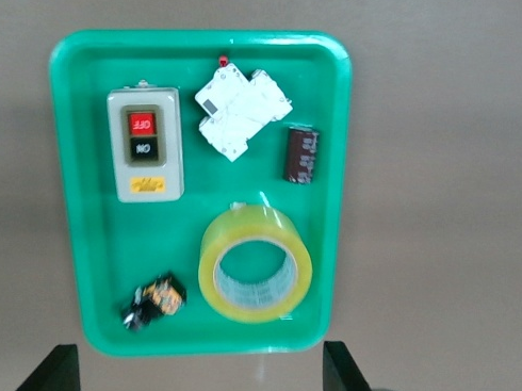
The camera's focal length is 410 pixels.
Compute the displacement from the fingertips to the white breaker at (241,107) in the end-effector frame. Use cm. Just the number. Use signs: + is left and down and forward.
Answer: -2.1, -12.1, 21.0
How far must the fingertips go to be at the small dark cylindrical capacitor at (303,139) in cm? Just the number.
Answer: 25.8
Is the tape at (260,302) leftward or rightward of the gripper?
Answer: right
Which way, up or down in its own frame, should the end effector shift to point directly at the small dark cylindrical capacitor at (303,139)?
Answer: up
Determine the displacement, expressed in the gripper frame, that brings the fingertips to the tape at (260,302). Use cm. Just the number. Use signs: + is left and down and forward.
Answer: -4.2, 7.1, 25.5
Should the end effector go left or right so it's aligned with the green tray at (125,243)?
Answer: left
